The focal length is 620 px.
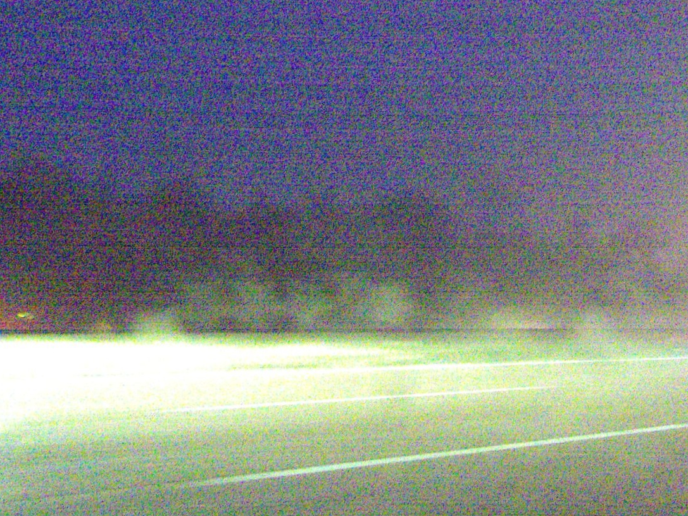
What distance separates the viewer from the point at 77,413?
27.7ft

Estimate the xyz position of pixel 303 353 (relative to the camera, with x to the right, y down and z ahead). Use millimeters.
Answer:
(-900, 2119, 14575)

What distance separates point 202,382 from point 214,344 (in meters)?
2.70

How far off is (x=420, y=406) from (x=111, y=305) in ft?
109

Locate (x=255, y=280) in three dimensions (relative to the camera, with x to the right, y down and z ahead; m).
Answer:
(-5.73, 1.50, 42.89)

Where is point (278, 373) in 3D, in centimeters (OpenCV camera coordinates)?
(-127, 219, 1253)

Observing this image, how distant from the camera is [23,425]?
774 cm

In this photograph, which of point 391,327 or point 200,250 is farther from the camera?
point 200,250

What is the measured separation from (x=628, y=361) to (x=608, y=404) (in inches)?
299

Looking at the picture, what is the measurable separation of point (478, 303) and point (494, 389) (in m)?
38.3

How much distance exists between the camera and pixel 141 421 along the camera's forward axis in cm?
790

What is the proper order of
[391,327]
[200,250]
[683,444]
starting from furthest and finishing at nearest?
[200,250]
[391,327]
[683,444]

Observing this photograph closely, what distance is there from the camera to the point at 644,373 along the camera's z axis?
12306 mm

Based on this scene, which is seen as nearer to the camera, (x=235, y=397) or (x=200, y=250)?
(x=235, y=397)

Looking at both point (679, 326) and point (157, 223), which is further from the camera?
point (157, 223)

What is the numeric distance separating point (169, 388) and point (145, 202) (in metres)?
31.9

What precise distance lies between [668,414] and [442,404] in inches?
124

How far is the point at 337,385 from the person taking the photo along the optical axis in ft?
34.8

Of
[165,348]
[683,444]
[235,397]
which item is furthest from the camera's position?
[165,348]

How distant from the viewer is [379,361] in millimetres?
14708

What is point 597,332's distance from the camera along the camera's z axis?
18166mm

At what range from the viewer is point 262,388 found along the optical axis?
1056cm

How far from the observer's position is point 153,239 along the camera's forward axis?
40.5m
